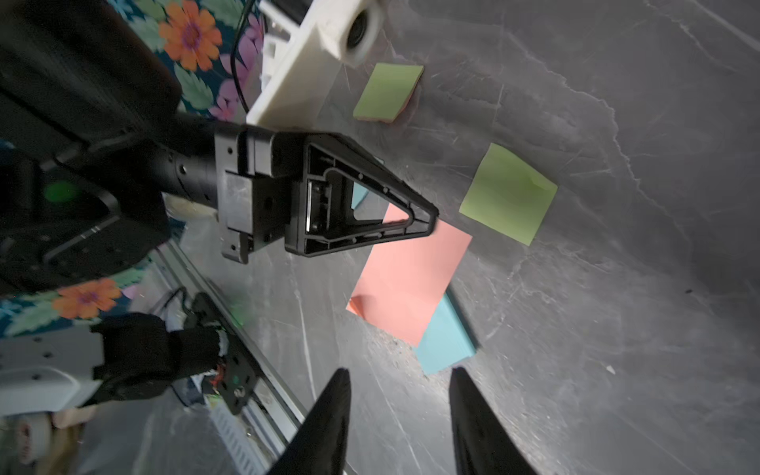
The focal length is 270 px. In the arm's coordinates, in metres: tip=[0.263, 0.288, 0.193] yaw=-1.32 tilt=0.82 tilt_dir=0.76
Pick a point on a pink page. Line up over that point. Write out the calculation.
Pink page: pixel (410, 268)
Where the gripper would land: (483, 331)
Gap right in the picture ≈ -0.020 m
Gap up in the picture ≈ 0.044 m
Picture right, in the arm's axes = (cos(yaw), sin(yaw)) = (cos(-1.32), sin(-1.32)) = (0.248, -0.969)
Picture up, in the arm's axes = (-sin(yaw), cos(yaw)) = (0.969, 0.248)
Move = gap right × picture right + gap up × picture up = -0.020 × (0.248, -0.969) + 0.044 × (0.969, 0.248) = (0.038, 0.030) m
Goal = tip + move = (0.263, 0.288) + (0.038, 0.030) = (0.301, 0.318) m
Length of the move = √(0.038² + 0.030²) = 0.048 m
Lined up to begin with (within 0.02 m)? 0.048 ≥ 0.02, so no
